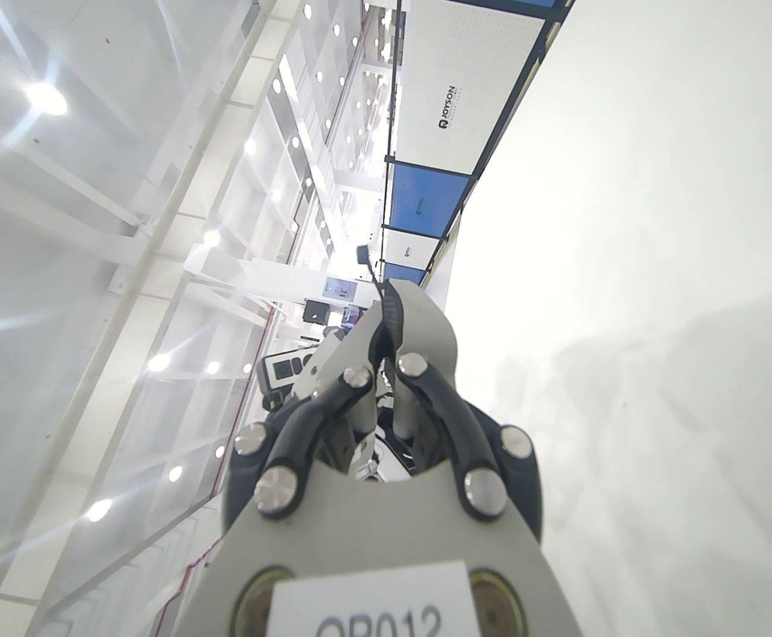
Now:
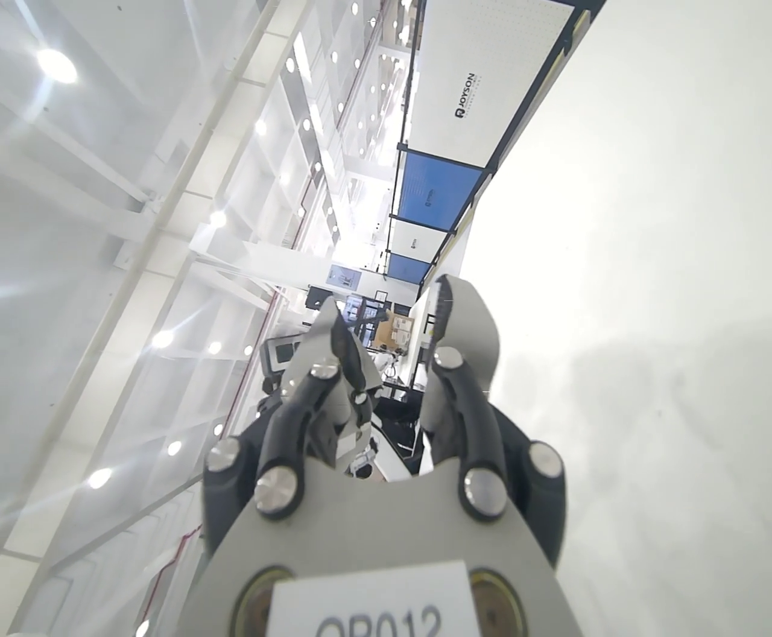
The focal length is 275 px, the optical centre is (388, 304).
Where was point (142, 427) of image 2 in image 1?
[141, 454]
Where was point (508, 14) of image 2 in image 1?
[483, 29]
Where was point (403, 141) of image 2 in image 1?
[390, 153]
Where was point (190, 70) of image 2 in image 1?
[178, 96]
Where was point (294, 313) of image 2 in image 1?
[291, 328]
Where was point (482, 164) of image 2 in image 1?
[469, 171]
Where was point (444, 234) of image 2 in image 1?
[436, 241]
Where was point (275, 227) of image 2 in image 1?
[269, 243]
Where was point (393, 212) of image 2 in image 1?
[385, 222]
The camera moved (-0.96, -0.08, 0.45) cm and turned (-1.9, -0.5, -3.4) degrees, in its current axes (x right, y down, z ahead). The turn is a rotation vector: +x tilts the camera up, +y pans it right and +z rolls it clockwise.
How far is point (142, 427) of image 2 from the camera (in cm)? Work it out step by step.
Match in image 1: (141, 454)
Lens distortion: too large to triangulate
Depth by eye ≈ 505.8 cm
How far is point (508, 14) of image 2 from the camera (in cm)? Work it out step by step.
Match in image 1: (483, 29)
Lens distortion: small
Corrected for the turn = (483, 29) rotated by (1.9, 0.5, 3.4) degrees = (506, 16)
Disparity in x = 506 − 508 = -2 px, too small to triangulate
Depth by eye ≈ 169.0 cm
